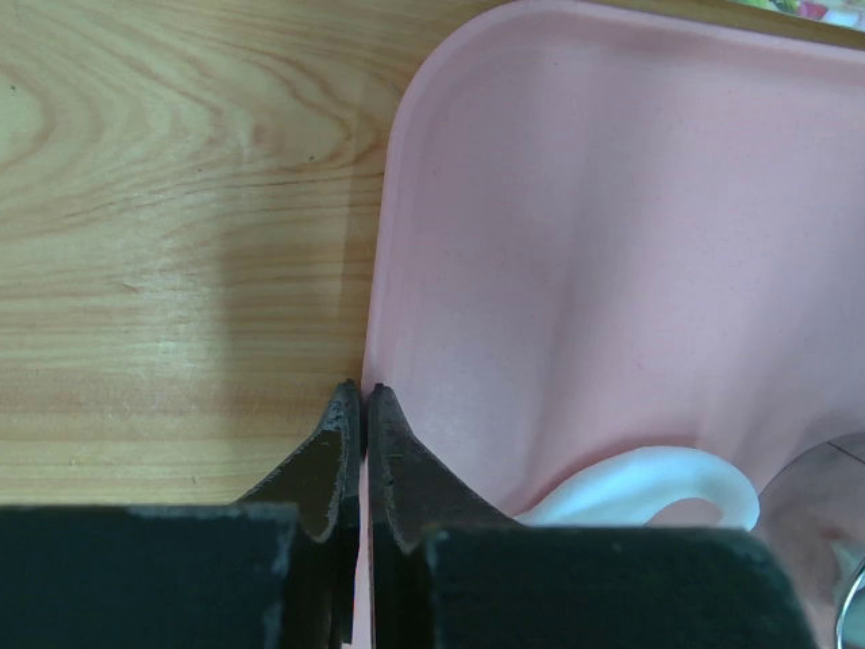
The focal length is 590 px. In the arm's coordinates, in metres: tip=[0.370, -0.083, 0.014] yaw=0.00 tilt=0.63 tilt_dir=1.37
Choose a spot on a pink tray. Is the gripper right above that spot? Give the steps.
Pink tray: at (653, 283)
Spot straight below the gripper: (363, 392)
Offset right in the picture: about 0.079 m
Offset up in the picture: about 0.028 m
Picture right, in the arm's axes = (cos(yaw), sin(yaw)) = (cos(0.00), sin(0.00)) = (1.000, 0.000)
Picture up, in the arm's axes = (-sin(yaw), cos(yaw)) = (0.000, 1.000)
Move = offset right * picture right + offset up * picture up = 0.079 * (1.000, 0.000) + 0.028 * (0.000, 1.000) = (0.079, 0.028) m
Goal = tip + move = (0.370, -0.083) + (0.079, 0.028) = (0.449, -0.055) m
Distance to move = sqrt(0.079^2 + 0.028^2) = 0.084 m
Lined up (within 0.02 m)? 0.084 >= 0.02, so no
